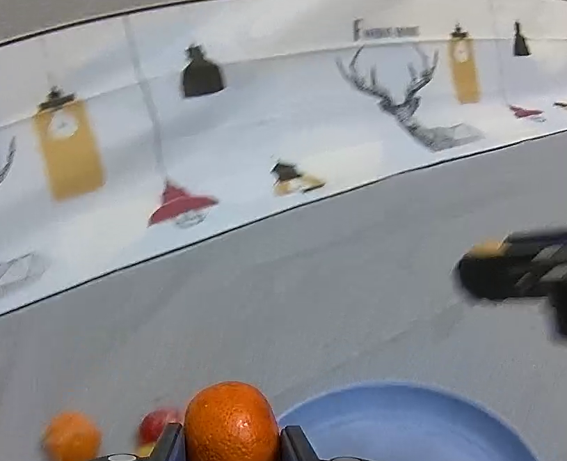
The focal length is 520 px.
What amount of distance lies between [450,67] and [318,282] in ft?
1.664

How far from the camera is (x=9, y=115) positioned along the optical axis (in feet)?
1.637

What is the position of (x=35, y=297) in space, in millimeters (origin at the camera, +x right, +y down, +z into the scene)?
(-233, 58, 444)

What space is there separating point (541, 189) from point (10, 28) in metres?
0.652

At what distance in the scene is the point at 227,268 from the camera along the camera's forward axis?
0.475 m

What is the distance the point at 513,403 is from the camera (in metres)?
0.336

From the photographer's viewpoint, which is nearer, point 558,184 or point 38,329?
point 38,329

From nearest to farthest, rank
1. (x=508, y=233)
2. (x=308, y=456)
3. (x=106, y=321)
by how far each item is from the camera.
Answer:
(x=308, y=456) → (x=106, y=321) → (x=508, y=233)

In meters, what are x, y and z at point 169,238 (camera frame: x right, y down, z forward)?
(-0.116, 0.007, 0.519)

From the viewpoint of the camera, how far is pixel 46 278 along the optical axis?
46.7cm

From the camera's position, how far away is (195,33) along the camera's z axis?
0.577 m

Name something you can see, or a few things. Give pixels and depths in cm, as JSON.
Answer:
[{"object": "bright orange mandarin", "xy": [232, 437], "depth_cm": 13.2}, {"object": "pale blue plate", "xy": [446, 437], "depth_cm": 30.9}]

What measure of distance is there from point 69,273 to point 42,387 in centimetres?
14.5

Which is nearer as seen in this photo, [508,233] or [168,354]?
[168,354]

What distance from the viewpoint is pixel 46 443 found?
288mm

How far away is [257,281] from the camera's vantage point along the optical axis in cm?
45.8

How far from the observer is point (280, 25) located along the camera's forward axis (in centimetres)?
62.4

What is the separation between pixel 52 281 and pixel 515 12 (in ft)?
2.857
